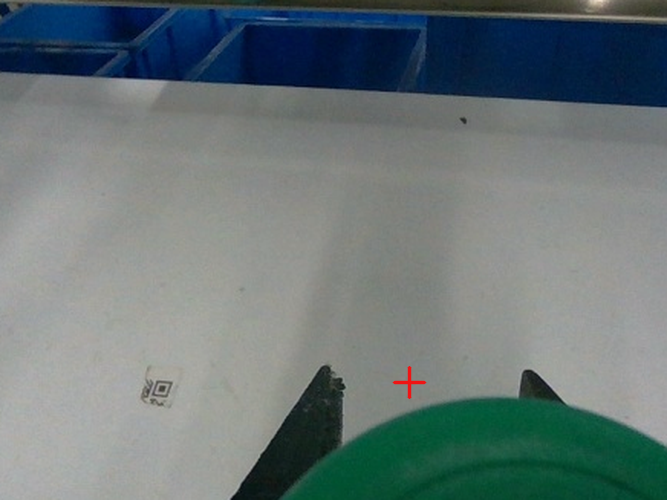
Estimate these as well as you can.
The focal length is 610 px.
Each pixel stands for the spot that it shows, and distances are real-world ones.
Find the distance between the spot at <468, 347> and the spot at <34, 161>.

approximately 12.1 inches

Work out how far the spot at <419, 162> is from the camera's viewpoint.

approximately 14.3 inches

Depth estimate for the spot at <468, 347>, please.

approximately 11.0 inches

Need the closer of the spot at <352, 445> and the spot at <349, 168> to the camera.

the spot at <352, 445>

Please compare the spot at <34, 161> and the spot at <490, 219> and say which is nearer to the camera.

the spot at <490, 219>

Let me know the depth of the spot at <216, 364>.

approximately 11.5 inches

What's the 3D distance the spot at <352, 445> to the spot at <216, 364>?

approximately 8.6 inches

